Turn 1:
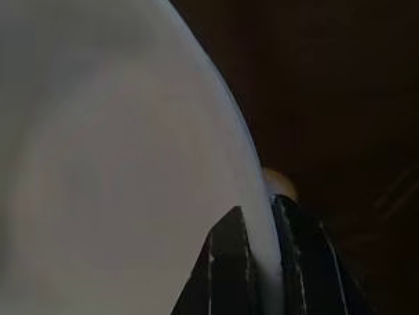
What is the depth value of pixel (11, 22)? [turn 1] around 4.8 inches
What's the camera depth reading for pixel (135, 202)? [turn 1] around 5.0 inches
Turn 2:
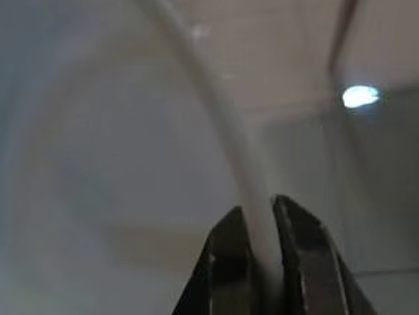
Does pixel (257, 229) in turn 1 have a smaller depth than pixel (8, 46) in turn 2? yes
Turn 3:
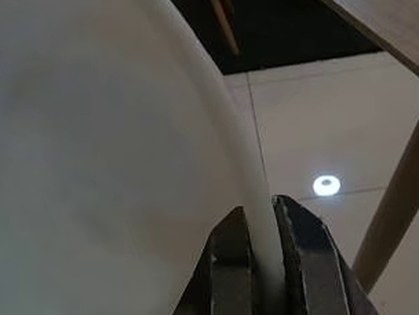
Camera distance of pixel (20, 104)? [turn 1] around 5.4 inches
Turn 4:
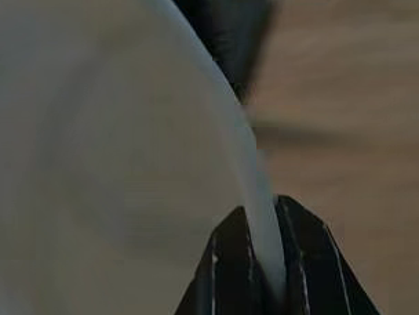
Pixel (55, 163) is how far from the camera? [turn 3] around 5.5 inches
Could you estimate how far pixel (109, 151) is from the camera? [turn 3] around 5.0 inches
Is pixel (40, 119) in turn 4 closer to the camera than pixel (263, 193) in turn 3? no
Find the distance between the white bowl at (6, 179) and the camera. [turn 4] around 5.9 inches
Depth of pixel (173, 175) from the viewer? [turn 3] around 4.5 inches
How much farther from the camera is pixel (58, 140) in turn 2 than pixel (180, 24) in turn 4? 2.5 inches
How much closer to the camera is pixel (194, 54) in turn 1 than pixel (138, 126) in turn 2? 1.7 inches
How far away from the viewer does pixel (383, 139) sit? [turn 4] around 13.5 inches
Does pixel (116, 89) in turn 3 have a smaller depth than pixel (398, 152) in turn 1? yes
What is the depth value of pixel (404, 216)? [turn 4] around 11.4 inches
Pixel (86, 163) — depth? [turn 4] around 5.4 inches
